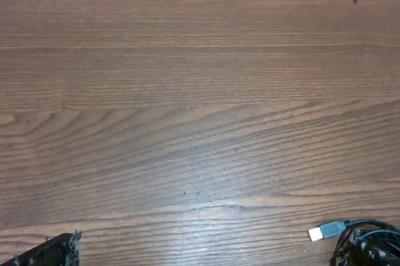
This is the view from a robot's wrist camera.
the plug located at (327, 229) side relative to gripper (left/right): Right
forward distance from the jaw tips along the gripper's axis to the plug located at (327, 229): 7.0 inches
